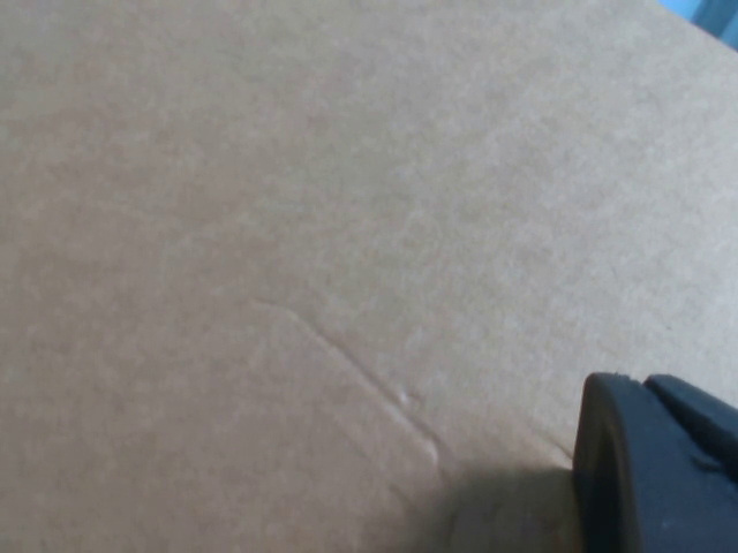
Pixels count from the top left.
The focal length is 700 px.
> which is nearer, the surface at (665, 524) or the surface at (594, 474)
Options: the surface at (665, 524) | the surface at (594, 474)
the surface at (665, 524)
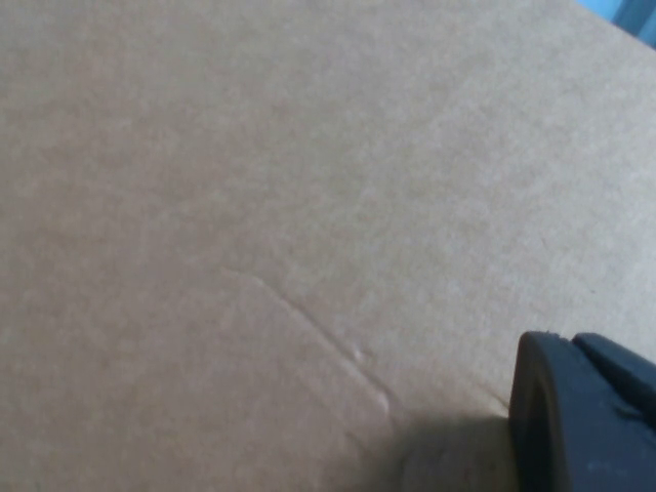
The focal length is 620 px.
> which is nearer, the surface at (551, 405) or the surface at (601, 31)
Options: the surface at (551, 405) | the surface at (601, 31)
the surface at (551, 405)
